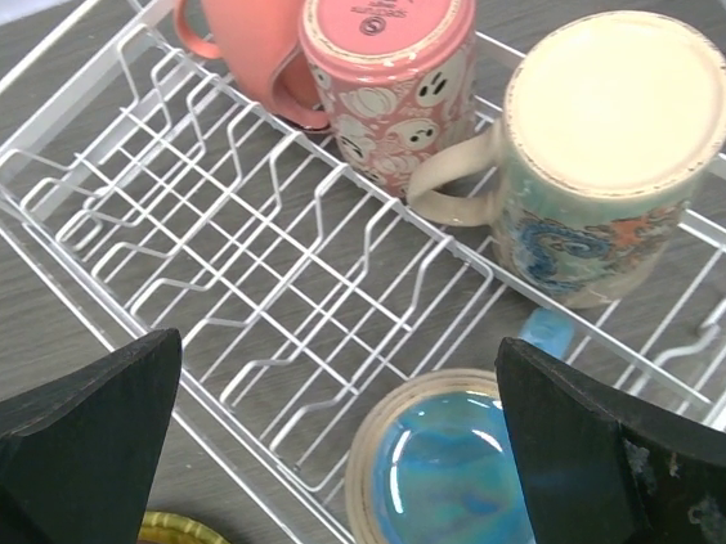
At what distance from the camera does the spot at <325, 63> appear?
Around 26.3 cm
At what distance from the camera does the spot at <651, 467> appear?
Around 7.6 cm
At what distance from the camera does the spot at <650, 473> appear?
Around 7.6 cm
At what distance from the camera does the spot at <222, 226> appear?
Around 41.1 cm
